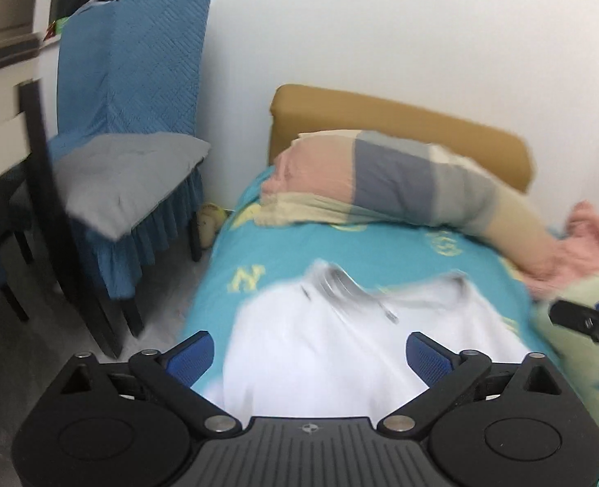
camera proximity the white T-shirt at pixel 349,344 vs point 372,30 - The white T-shirt at pixel 349,344
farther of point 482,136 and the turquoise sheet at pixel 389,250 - Point 482,136
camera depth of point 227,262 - 15.4 in
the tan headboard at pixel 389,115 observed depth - 27.7 in
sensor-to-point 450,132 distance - 27.6 in
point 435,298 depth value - 13.5 in
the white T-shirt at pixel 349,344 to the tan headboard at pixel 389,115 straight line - 24.5 in
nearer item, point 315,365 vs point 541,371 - Point 541,371
